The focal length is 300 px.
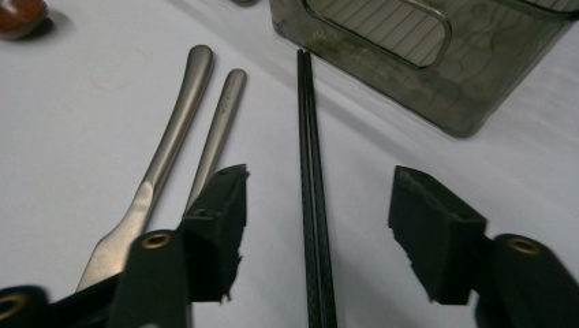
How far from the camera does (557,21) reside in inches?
3.87

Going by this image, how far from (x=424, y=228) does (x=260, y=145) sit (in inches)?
4.26

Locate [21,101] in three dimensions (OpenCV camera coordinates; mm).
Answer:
(-180, -42, 198)

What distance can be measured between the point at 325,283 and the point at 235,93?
0.121 meters

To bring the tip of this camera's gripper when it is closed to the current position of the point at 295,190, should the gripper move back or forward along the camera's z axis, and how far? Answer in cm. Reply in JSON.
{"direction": "forward", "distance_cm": 4.3}

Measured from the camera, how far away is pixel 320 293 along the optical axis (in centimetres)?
13.0

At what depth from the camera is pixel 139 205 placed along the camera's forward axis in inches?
6.13

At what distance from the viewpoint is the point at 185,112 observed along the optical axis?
0.592 feet

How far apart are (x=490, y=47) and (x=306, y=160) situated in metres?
0.095

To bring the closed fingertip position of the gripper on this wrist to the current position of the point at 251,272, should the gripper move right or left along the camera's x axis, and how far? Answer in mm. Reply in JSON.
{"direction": "left", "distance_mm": 26}

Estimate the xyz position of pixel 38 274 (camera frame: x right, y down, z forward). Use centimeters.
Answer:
(-12.2, 5.4, 14.4)

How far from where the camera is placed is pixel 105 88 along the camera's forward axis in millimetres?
199

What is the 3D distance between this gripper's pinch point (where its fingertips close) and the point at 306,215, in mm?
40

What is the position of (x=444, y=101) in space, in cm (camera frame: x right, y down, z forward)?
(7.9, -3.2, 15.1)

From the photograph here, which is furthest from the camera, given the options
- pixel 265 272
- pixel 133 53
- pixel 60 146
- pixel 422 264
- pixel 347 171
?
pixel 133 53

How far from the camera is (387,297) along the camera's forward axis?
129 mm

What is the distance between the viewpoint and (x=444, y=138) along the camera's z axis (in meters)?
0.165

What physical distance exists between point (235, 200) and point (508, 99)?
7.01 inches

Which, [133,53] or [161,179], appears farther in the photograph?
[133,53]

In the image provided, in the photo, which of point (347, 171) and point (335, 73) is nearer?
point (347, 171)

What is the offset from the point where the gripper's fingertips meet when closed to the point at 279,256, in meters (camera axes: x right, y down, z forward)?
(-0.013, 0.037, 0.027)

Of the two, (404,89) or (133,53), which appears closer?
(404,89)

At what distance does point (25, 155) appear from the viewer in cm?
17.7

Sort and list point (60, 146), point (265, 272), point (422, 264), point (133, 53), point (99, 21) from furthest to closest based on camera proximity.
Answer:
point (99, 21)
point (133, 53)
point (60, 146)
point (265, 272)
point (422, 264)

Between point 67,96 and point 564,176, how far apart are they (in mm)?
297

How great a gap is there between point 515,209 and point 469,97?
59 mm

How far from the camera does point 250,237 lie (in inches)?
5.71
